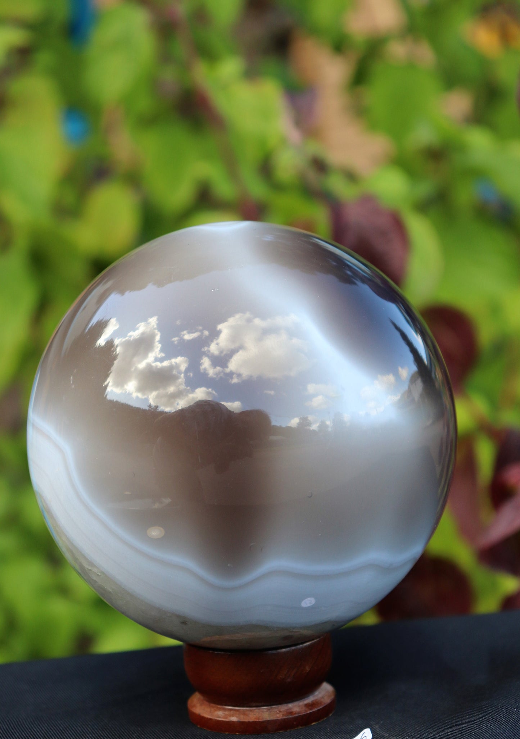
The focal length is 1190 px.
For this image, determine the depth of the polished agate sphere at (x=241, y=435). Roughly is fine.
around 26 centimetres
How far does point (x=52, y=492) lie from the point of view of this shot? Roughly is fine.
around 28 centimetres
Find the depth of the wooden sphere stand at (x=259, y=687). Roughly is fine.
around 29 centimetres
